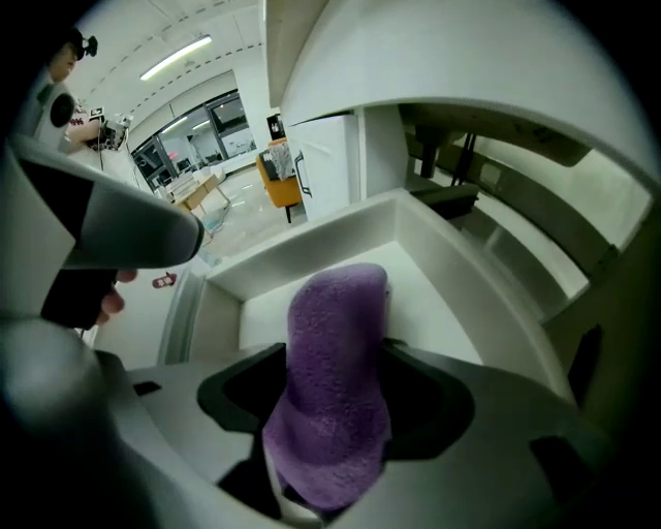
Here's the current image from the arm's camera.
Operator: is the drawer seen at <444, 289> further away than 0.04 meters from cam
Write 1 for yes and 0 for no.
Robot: 1
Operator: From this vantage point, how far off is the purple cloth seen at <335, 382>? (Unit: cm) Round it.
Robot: 7
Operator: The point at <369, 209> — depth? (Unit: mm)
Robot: 129
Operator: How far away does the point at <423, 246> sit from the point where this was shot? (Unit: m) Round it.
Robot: 0.12
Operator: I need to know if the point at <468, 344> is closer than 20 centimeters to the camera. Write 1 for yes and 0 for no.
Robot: 1
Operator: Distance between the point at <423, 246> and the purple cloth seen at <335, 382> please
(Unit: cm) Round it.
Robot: 12
